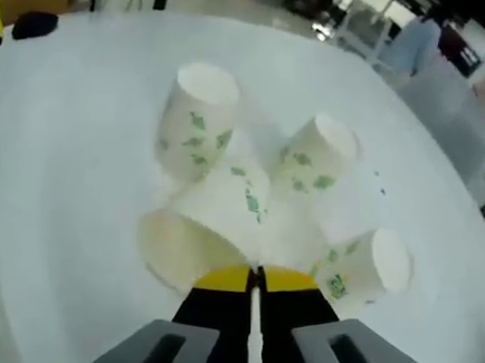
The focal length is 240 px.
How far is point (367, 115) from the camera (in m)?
0.468
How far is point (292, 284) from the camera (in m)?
0.089
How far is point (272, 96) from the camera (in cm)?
34.2
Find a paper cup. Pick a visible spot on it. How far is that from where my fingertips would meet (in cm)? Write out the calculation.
Where the fingertips would meet: at (273, 258), depth ≈ 12.8 cm
Paper cup: at (200, 113), depth ≈ 15.6 cm
Forward = object depth − fingertip depth = 15.6 − 12.8 = 2.8 cm
Right of the fingertips ≈ -4.7 cm
Down from the fingertips ≈ -8.8 cm
Distance = √(forward² + right² + down²) = √(2.8² + (-4.7)² + (-8.8)²) = 10.4 cm
